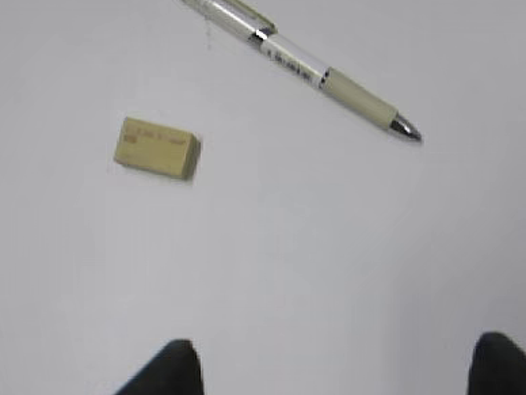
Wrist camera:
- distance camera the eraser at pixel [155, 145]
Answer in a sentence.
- It's about 31 centimeters away.
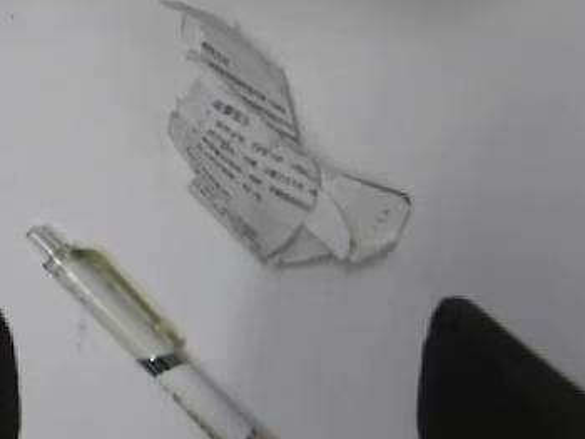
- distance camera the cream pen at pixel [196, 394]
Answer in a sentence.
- It's about 25 centimeters away.
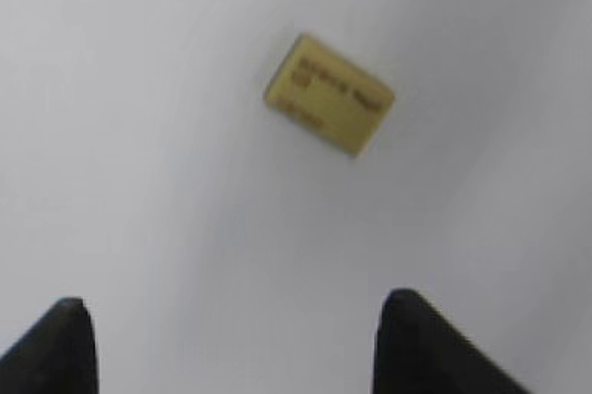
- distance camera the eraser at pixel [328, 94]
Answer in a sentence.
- It's about 21 centimeters away.
